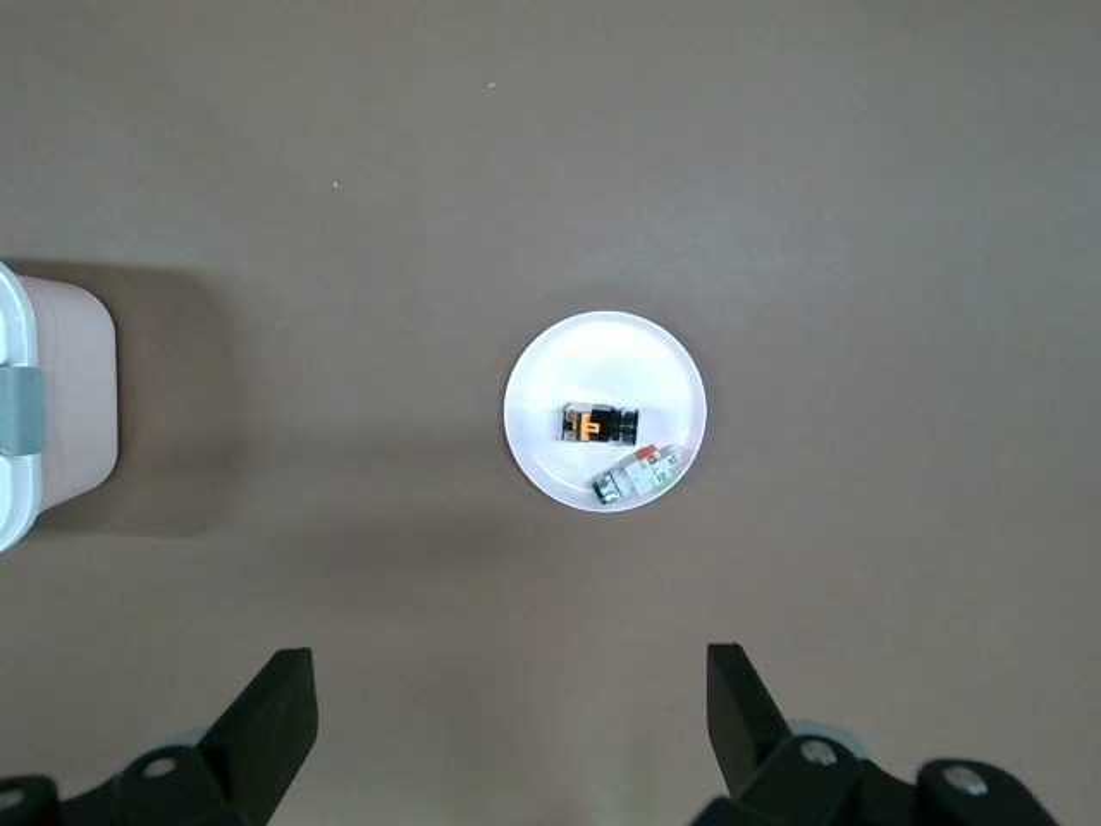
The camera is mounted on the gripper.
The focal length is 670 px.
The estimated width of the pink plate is 186 mm.
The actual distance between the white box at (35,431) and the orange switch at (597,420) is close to 436 mm.
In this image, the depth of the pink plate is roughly 618 mm.
